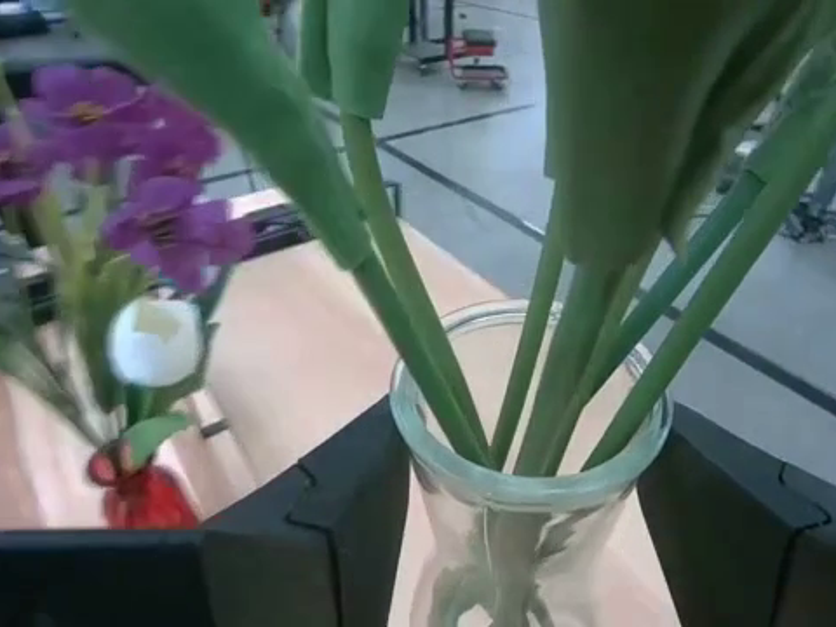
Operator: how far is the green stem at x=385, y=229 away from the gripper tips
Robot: My estimate: 0.050 meters.
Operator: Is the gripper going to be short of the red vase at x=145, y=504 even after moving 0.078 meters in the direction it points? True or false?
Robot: true
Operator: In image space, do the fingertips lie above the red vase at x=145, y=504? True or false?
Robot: True.
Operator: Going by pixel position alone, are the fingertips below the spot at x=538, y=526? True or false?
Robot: False.
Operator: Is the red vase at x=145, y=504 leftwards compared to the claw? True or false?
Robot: true
